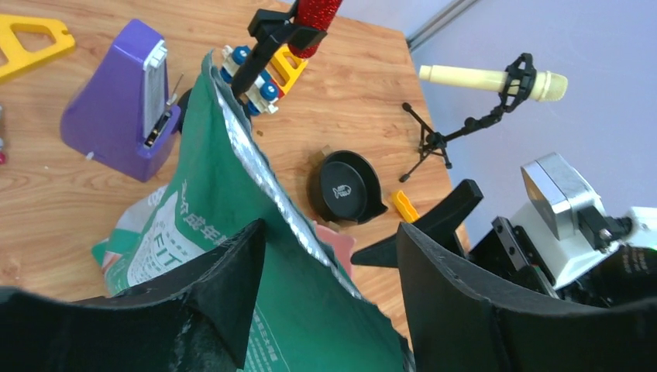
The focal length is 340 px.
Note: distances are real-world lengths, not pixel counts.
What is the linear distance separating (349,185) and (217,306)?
505 millimetres

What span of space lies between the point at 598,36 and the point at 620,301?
59.2 cm

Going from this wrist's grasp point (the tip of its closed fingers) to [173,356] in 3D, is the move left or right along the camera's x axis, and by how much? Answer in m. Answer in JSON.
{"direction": "left", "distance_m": 0.030}

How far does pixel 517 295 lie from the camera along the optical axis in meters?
0.075

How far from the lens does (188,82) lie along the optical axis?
49.4 centimetres

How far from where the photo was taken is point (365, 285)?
1.923 feet

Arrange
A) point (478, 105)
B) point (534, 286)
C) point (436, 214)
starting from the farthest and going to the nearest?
point (478, 105), point (436, 214), point (534, 286)

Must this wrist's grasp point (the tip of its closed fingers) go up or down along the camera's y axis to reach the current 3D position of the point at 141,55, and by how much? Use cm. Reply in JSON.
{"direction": "up", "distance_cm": 12.6}

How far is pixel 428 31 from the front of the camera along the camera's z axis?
2.822 ft

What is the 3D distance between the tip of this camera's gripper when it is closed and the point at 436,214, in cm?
15.7

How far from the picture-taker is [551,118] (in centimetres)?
67.9

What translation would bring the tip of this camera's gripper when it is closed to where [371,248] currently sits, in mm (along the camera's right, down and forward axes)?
(33, 34, 140)

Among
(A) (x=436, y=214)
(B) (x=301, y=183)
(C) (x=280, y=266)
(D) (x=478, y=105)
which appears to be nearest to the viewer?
(C) (x=280, y=266)

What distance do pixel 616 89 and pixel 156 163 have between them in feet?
2.506

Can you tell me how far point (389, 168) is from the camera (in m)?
0.700

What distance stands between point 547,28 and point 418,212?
45.3cm

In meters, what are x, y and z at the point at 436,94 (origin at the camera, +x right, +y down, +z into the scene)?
(0.267, -0.247, 0.875)

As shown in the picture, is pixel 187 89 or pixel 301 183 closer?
pixel 187 89

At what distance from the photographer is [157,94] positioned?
33.6 centimetres

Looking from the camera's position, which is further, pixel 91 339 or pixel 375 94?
pixel 375 94

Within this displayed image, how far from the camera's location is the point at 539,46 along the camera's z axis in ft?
2.238

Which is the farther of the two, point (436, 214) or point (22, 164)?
point (22, 164)

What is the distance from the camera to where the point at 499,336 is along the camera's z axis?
0.200 feet

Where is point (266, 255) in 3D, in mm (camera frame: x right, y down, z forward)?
(-30, 29, 148)

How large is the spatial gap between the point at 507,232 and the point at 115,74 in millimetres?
340

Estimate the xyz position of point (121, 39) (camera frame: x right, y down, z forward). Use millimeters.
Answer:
(-169, -118, 262)

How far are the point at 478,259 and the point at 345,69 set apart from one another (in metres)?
0.537
